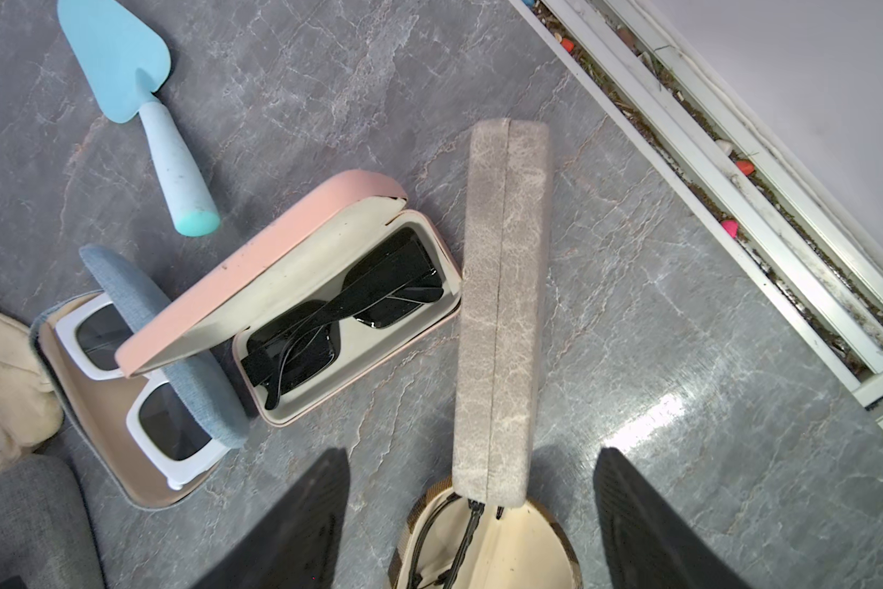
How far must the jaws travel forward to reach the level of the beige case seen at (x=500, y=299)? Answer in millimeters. About 70 millimetres, forward only.
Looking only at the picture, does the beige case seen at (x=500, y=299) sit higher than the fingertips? Yes.
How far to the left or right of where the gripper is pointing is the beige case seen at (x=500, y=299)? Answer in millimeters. About 14 millimetres to the right, I think.
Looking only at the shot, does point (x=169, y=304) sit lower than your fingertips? No.
